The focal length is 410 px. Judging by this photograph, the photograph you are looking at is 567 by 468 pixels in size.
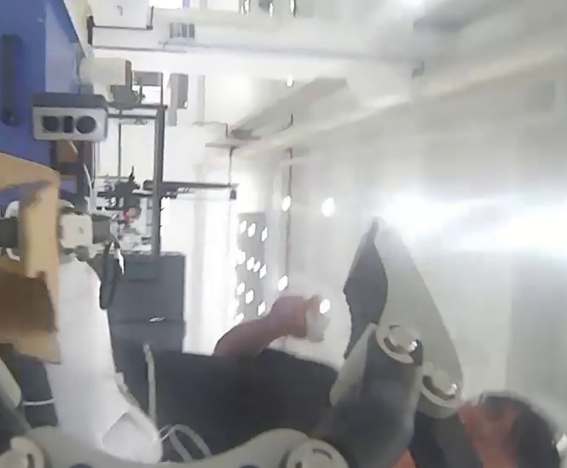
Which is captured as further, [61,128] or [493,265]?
[493,265]

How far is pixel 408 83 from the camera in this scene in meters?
6.128

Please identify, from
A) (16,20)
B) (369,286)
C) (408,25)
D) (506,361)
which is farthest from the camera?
(408,25)

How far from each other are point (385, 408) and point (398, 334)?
1.8 cm

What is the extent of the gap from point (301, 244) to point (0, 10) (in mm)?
6826

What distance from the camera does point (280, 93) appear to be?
24.330ft

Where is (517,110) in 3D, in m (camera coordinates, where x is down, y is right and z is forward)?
(-1.372, 2.535, 5.117)

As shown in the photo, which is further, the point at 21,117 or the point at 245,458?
the point at 21,117

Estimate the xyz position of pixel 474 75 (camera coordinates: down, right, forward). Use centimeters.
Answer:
(-189.8, 224.5, 540.7)

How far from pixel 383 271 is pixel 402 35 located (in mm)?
6815

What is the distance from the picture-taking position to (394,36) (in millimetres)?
6132

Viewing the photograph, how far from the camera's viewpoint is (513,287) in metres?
4.943

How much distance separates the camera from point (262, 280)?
23.684 feet

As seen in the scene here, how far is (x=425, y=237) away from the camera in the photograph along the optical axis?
569.1 centimetres

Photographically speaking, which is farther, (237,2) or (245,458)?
(237,2)

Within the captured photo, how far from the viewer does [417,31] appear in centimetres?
604.9

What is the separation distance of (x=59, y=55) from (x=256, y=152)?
6995mm

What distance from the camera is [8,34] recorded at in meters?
0.524

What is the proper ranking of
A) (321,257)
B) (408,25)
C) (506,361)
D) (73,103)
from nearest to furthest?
(73,103)
(506,361)
(408,25)
(321,257)

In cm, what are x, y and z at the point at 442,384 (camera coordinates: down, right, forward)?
(2.9, 3.0, 9.1)

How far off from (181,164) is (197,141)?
52.8 cm

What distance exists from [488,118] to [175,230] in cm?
431.4

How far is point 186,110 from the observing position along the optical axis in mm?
7071
